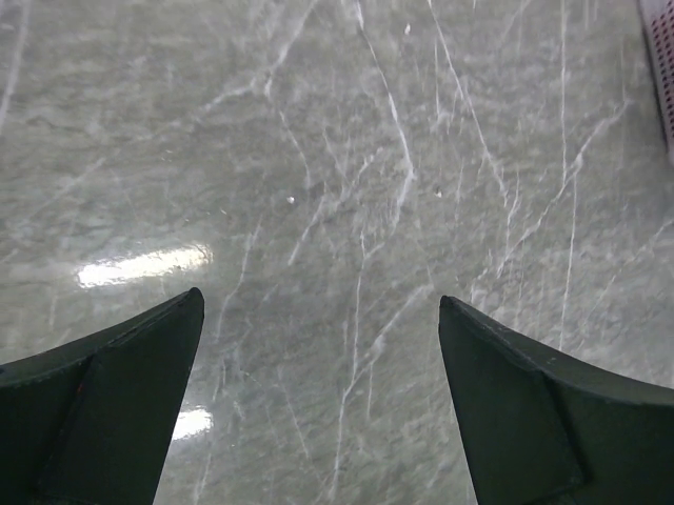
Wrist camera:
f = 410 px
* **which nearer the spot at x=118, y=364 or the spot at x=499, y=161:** The spot at x=118, y=364
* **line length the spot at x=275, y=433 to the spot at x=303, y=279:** 0.16 metres
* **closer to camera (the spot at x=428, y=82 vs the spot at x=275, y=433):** The spot at x=275, y=433
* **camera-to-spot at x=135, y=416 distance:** 0.10 metres
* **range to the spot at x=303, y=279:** 0.43 metres
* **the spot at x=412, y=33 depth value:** 0.49 metres
